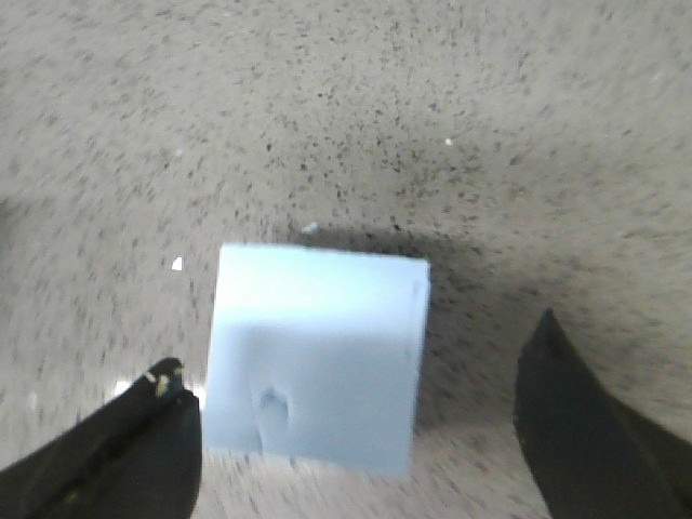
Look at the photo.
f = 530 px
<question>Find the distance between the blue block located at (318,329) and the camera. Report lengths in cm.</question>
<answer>14.6 cm</answer>
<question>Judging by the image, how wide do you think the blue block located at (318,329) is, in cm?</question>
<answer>5.7 cm</answer>
